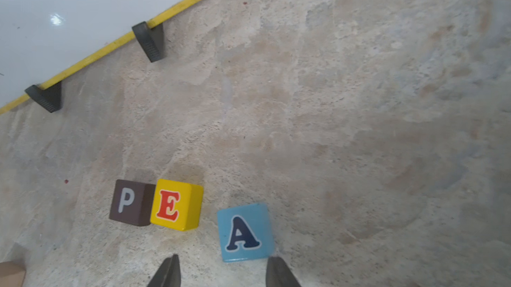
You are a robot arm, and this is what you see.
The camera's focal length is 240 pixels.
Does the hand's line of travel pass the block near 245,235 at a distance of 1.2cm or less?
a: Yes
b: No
b

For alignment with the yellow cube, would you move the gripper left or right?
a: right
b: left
b

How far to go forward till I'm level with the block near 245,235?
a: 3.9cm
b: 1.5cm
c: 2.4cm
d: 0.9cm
a

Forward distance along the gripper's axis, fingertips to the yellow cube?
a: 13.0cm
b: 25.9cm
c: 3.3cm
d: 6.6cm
d

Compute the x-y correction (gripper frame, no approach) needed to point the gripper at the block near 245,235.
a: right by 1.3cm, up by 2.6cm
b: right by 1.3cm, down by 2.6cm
b

